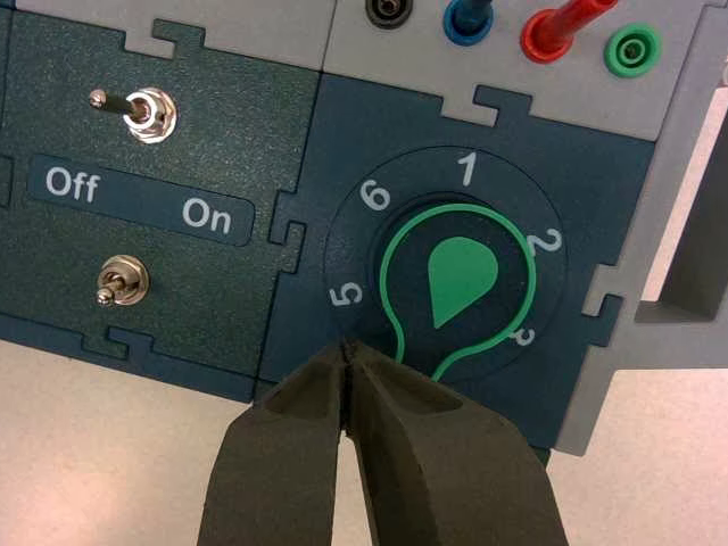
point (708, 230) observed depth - 167 mm
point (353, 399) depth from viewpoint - 124 mm
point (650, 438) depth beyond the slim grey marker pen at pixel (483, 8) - no slim grey marker pen in view
